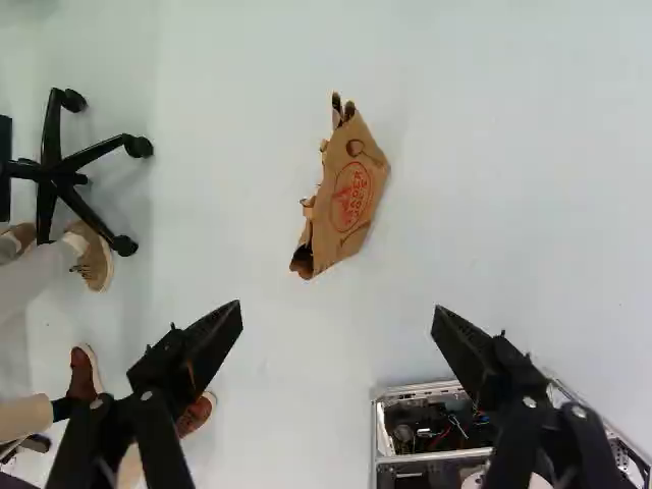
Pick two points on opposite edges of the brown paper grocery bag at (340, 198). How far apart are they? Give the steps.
True size ≈ 33.8 cm
Edges: (318, 273), (364, 122)
Size in pixels = √((364 − 318)² + (273 − 122)²) = 158 px
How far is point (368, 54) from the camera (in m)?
0.764
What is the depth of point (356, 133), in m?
0.522
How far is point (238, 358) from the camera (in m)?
0.960
